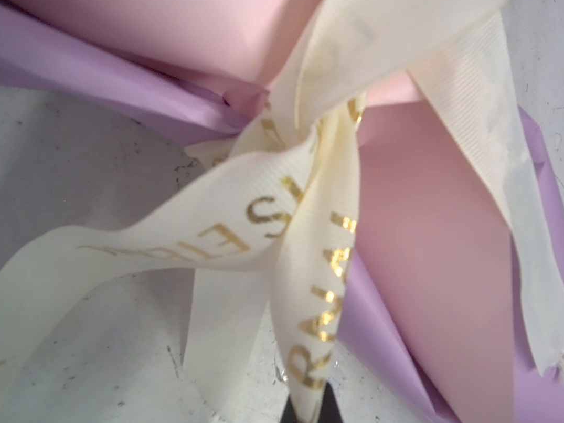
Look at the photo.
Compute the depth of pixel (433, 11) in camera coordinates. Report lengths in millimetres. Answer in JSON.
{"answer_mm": 67}
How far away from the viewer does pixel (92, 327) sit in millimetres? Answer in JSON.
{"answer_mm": 144}
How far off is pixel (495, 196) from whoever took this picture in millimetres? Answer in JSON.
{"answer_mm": 82}
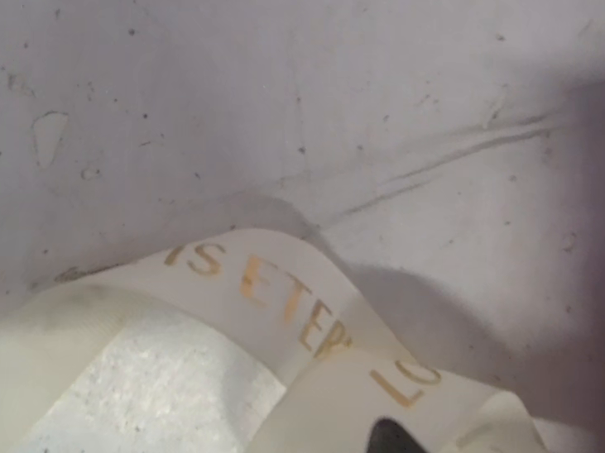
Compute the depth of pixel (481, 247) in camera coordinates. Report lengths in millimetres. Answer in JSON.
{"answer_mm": 147}
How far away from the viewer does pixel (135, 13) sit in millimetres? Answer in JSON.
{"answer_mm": 105}
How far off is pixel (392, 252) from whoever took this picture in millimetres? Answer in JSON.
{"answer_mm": 140}
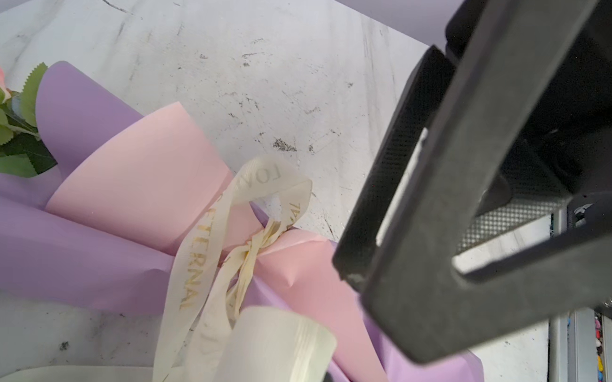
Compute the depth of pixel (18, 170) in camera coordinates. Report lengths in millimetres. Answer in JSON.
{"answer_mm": 265}
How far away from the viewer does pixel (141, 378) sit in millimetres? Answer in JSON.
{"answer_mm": 223}
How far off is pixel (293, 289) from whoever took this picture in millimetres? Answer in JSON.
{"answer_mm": 220}
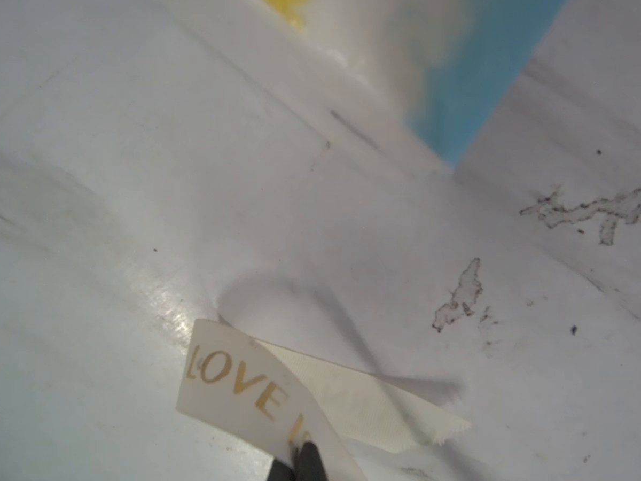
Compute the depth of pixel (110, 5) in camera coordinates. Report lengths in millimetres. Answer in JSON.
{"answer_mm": 118}
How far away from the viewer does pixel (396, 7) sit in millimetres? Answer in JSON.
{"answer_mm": 67}
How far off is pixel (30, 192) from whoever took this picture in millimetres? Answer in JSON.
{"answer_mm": 123}
